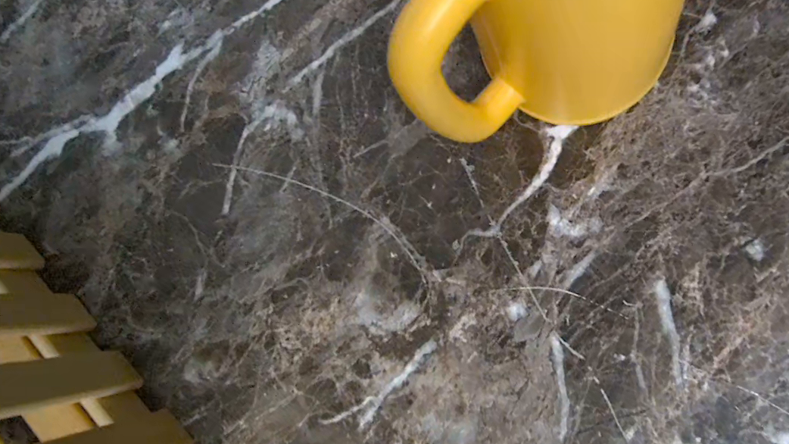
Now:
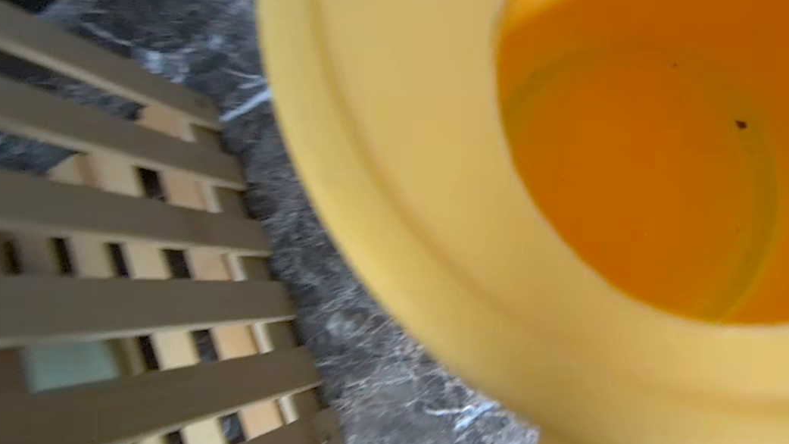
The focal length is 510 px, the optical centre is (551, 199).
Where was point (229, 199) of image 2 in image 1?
[19, 279]
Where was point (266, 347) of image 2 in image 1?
[104, 420]
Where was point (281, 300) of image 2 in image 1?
[119, 368]
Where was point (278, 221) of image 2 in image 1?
[95, 285]
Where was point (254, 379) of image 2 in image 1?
out of view
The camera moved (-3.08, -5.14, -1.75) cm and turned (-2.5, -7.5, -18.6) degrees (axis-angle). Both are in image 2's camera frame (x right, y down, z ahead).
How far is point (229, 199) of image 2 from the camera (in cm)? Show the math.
Same point in image 1: (19, 279)
Lens distortion: small
With the camera's turn undone = (19, 279) rotated by (2.5, 7.5, 18.6) degrees = (146, 105)
Disparity in y = 105 - 199 = -94 px
Pixels from centre = 105 - 199 = -94 px
Depth = (focal length × move down - pixels from centre × move ahead) / disparity = (510 × (-5.14) - (-94) × (-1.75)) / (-94) = (-2621.4 - 164.5) / (-94) = -2785.9 / (-94) = 29.6 cm
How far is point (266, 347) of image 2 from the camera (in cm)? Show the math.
Same point in image 1: (104, 420)
Lens distortion: small, but non-square pixels can throw off triangulation
Estimated depth ≈ 25.8 cm
